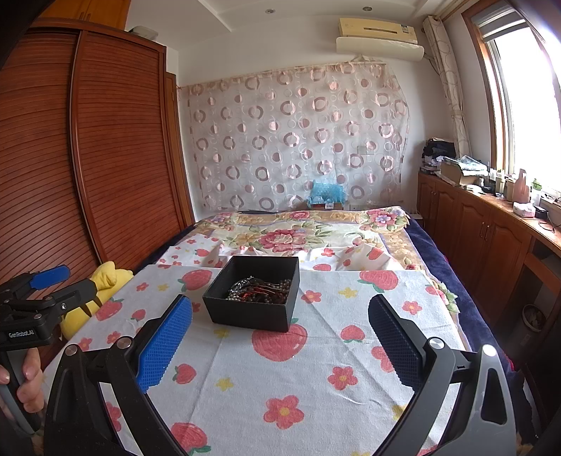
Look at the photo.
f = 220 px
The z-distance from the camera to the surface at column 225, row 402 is 19.0 centimeters.
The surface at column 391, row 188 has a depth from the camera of 196.9 centimeters.
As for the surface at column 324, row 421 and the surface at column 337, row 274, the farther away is the surface at column 337, row 274.
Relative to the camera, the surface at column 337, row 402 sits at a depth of 18.0 centimeters.
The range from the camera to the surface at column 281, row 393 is 20.1 centimeters.
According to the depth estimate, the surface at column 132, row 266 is 95.1 centimeters from the camera.
